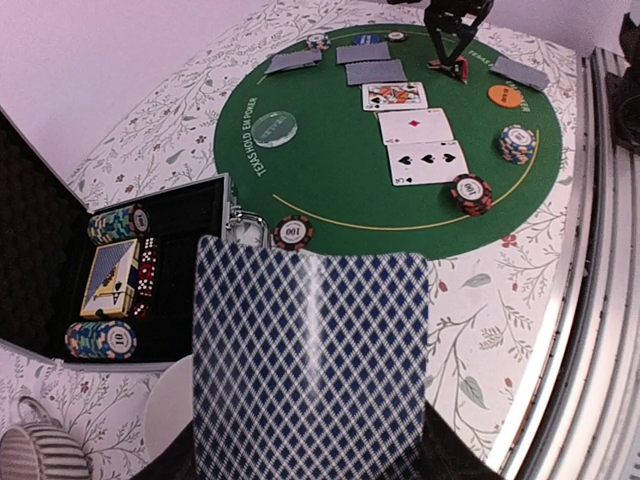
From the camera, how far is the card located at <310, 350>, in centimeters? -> 6.8 centimeters
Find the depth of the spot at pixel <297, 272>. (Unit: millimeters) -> 72 millimeters
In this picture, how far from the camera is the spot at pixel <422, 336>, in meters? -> 0.072 meters
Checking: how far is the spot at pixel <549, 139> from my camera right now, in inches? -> 13.7 inches
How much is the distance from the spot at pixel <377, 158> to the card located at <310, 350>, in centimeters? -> 33.2 centimeters
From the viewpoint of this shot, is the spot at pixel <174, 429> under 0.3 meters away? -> Yes
